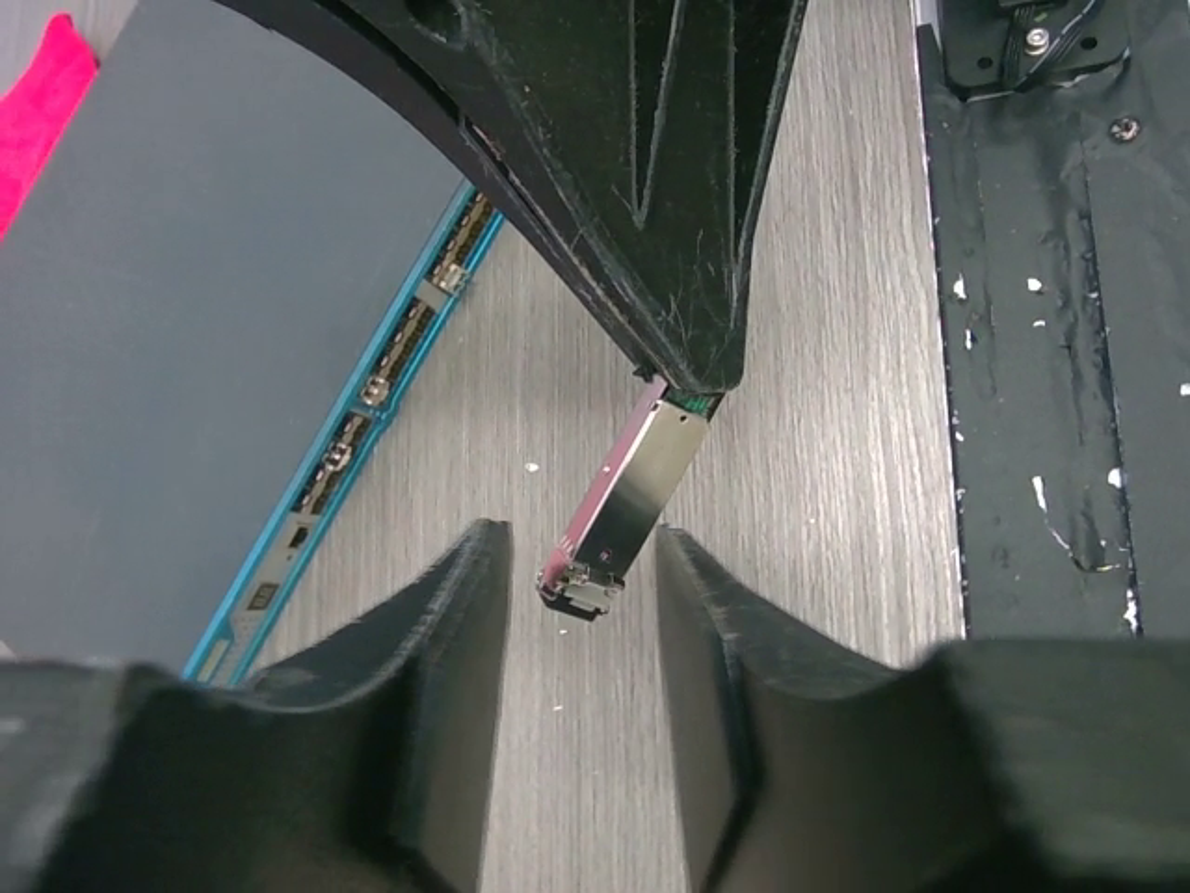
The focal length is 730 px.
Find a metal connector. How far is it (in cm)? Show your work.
Pixel: (581, 581)
Edge pixels: (564, 612), (678, 403)
Apparent size = √((678 - 564)² + (612 - 403)²) = 238 px
Physical size ≈ 4.8 cm
Distance = focal length × physical size / apparent size = 730 × 4.8 / 238 = 14.7 cm
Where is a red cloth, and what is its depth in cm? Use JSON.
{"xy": [39, 106], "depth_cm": 50.6}
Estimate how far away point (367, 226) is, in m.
0.366
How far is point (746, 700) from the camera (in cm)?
6.2
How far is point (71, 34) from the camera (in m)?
0.512
